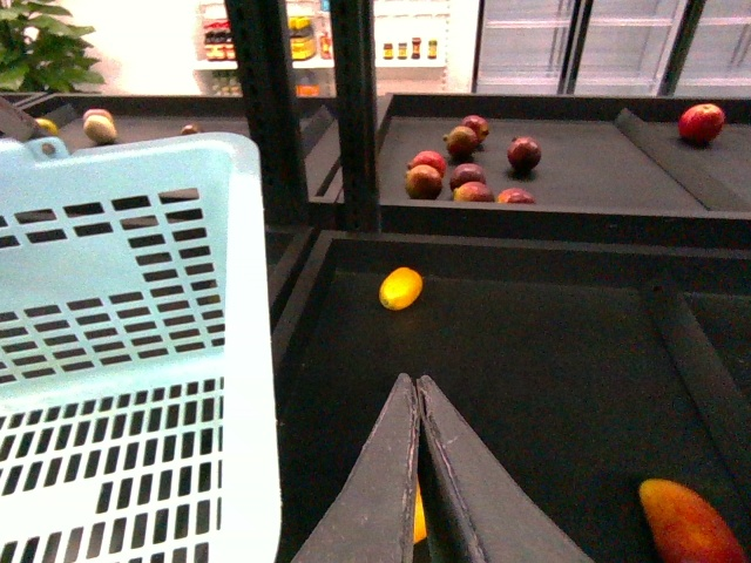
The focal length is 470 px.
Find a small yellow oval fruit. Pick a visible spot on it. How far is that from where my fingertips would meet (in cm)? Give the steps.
Where the fingertips would meet: pixel (412, 392), depth ~ 10.0 cm
Small yellow oval fruit: pixel (399, 287), depth ~ 75.1 cm
Forward = object depth - fingertip depth = 75.1 - 10.0 = 65.1 cm
Right of the fingertips ~ 3.0 cm
Down from the fingertips ~ -2.2 cm
Straight-line distance = sqrt(forward**2 + right**2 + down**2) = sqrt(65.1**2 + 3.0**2 + (-2.2)**2) = 65.2 cm
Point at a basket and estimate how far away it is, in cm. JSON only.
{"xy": [142, 305], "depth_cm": 35.9}
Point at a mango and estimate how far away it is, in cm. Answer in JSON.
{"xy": [687, 521], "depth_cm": 43.2}
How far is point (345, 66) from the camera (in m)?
0.681
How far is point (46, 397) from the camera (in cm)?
38.4
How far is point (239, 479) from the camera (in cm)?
15.6
